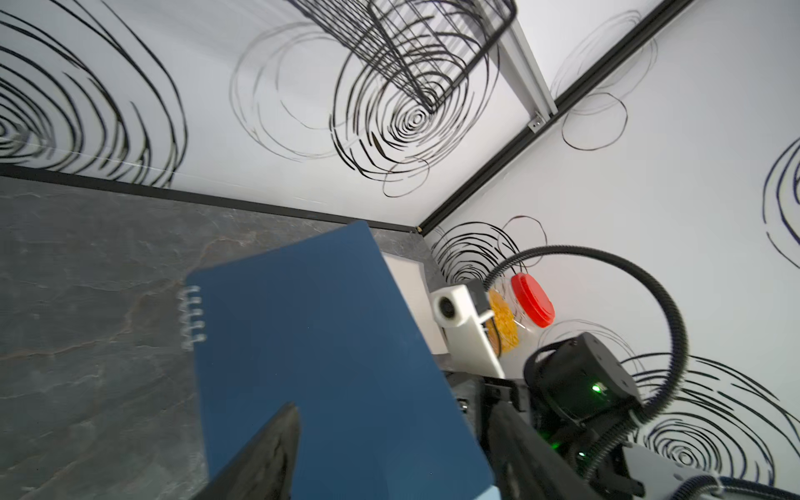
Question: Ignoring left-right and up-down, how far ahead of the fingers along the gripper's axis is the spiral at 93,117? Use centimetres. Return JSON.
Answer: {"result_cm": 26.8}

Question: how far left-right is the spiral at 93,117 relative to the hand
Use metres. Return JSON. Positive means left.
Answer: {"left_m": 0.328}

